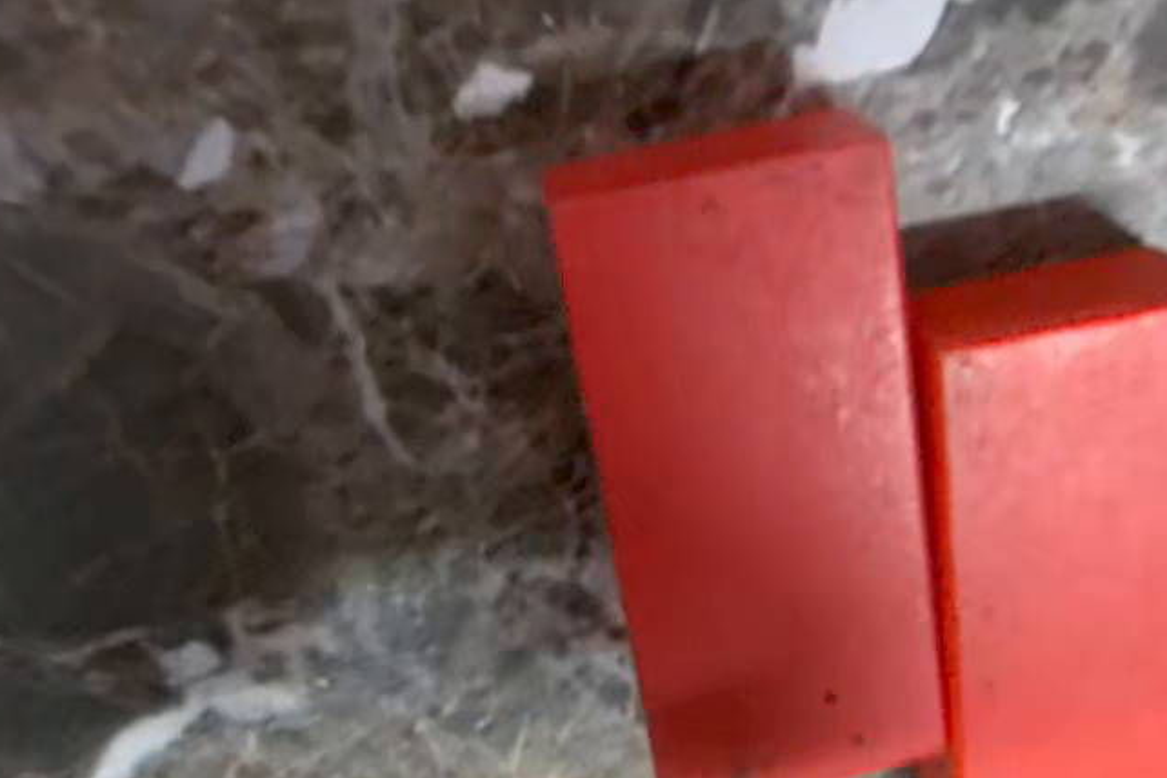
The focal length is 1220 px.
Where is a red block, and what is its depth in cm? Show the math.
Location: (728, 248)
Endpoints: (602, 490), (915, 434)
Size in the image = sqrt((915 - 602)**2 + (490 - 434)**2) = 318 px
Actual size ~ 2.9 cm
Distance = focal length * actual size / size in the image = 1220 * 2.9 / 318 = 11.1 cm
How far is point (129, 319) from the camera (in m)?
0.114
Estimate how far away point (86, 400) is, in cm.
11.6
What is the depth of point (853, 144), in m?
0.102
